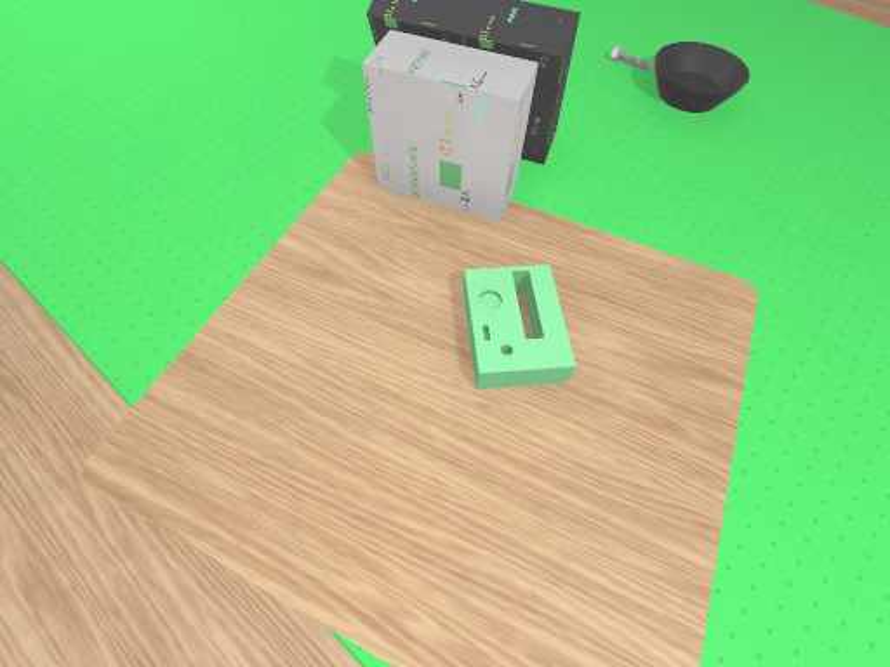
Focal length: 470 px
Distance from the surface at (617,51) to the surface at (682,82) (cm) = 9
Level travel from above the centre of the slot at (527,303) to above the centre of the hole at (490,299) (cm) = 3
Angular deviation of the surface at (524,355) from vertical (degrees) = 90
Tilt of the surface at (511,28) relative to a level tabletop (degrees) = 18
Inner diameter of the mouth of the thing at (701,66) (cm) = 10
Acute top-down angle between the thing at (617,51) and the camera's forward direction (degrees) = 53
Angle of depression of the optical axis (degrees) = 59
